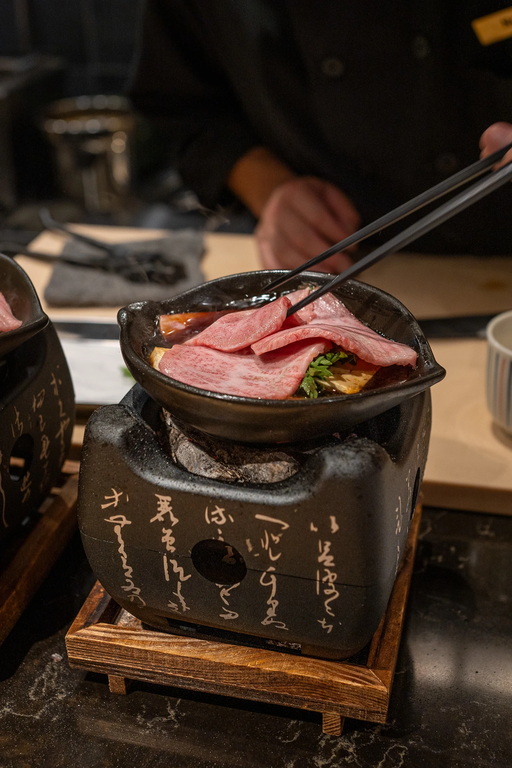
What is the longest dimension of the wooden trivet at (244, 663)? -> Probably 0.150m.
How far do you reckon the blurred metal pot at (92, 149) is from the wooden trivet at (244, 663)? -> Straight line: 0.922m.
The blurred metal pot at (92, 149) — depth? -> Somewhere near 1.271m.
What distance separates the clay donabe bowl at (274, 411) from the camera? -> It's roughly 0.431m from the lens.
